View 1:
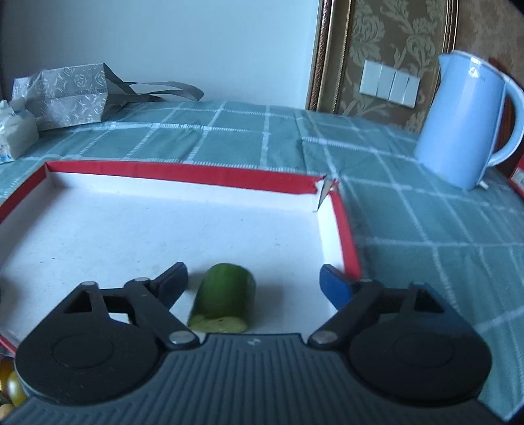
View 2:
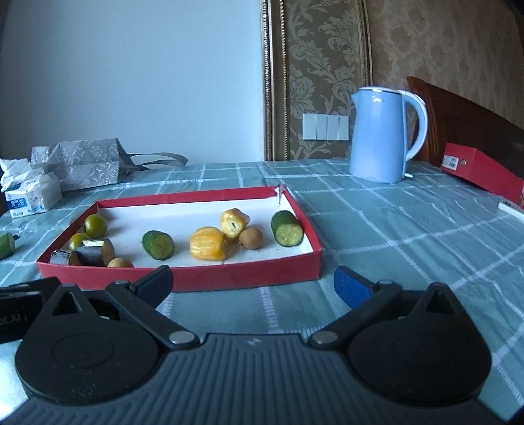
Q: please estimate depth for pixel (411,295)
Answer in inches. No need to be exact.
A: 3
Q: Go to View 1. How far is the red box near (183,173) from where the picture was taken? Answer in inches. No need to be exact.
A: 8
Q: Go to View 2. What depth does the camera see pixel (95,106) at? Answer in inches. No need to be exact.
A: 28
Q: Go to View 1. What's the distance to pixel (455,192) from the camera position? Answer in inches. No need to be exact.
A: 12
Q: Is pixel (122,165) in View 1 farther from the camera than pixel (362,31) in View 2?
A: nope
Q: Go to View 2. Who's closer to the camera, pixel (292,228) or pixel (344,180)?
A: pixel (292,228)
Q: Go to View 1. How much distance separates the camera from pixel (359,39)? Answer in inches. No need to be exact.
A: 18
